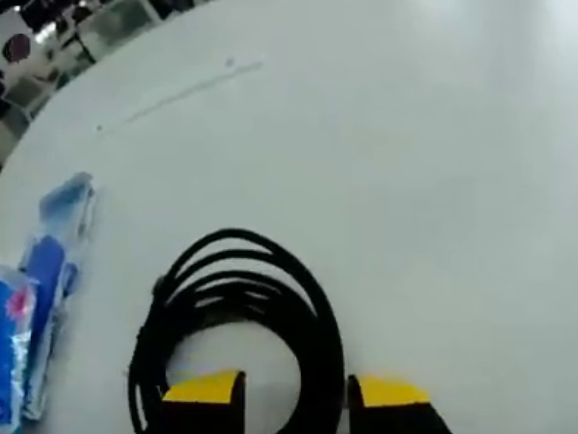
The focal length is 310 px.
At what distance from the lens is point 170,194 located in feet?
0.705

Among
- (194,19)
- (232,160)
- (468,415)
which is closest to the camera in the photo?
(468,415)

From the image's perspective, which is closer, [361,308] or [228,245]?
[361,308]

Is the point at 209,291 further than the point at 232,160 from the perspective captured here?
No

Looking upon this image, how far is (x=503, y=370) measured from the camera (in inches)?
3.69

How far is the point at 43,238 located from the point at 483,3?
60.8 centimetres

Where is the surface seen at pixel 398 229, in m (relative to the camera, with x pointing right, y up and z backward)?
(0.054, -0.006, -0.147)

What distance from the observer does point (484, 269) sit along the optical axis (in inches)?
4.77

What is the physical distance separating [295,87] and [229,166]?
96mm

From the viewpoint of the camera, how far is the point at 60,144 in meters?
0.401

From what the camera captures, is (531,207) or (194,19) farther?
(194,19)

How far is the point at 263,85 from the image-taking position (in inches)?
10.55

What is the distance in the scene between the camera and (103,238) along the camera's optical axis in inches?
8.43

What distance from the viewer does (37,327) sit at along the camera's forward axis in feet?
0.551

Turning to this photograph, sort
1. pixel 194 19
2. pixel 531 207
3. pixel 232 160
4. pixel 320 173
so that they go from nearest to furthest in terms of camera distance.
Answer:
pixel 531 207 → pixel 320 173 → pixel 232 160 → pixel 194 19

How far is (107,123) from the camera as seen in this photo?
35.4cm

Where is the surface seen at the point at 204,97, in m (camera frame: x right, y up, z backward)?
(-0.085, 0.121, -0.291)

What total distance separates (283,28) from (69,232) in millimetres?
344

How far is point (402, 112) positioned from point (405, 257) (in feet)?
0.364

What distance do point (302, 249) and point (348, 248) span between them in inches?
0.91

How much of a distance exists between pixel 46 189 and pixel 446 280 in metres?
0.444

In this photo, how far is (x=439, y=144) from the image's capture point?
0.171 m

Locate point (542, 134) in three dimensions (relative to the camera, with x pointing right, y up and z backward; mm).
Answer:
(169, 60, -153)
